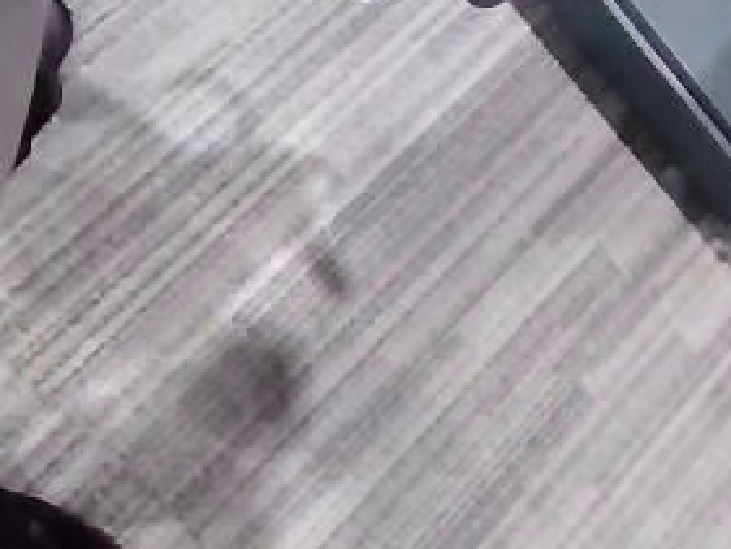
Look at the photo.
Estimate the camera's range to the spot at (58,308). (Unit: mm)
585 mm
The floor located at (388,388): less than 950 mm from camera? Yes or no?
Yes
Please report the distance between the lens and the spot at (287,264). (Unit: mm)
611 mm
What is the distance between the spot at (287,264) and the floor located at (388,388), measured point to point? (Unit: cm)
13 cm
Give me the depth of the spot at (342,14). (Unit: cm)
60 cm
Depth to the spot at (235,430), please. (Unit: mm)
613 mm
